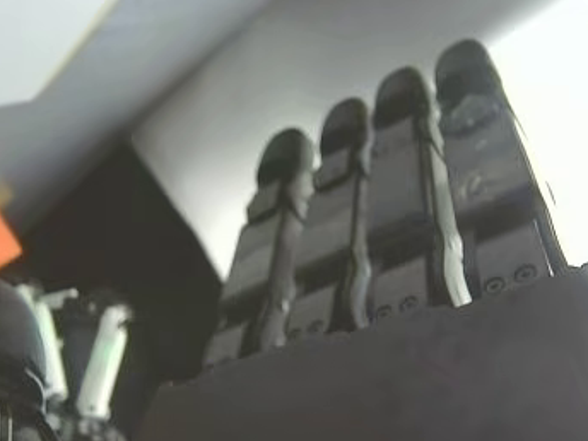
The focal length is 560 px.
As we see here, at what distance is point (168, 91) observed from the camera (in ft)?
1.430

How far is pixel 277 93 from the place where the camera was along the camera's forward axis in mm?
402

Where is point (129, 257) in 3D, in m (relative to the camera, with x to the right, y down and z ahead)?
(-0.166, 0.037, 0.560)

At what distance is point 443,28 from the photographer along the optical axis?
33.8cm

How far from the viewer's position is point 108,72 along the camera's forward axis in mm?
327

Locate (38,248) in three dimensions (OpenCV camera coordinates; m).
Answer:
(-0.285, 0.032, 0.619)

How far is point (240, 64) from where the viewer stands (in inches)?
16.14

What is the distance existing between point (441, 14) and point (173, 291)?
34.8cm

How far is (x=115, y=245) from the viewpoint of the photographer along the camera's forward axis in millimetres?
563

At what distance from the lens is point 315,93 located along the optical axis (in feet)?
1.276

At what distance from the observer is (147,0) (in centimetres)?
26.7

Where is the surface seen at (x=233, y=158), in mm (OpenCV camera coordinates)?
(-47, -48, 436)

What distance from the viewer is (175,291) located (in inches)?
21.41
